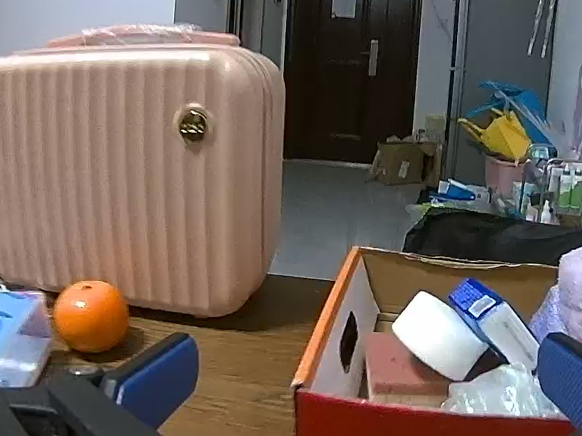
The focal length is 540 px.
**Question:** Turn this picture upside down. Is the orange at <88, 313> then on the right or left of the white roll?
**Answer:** right

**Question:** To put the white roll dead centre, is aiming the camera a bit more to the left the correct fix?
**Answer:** no

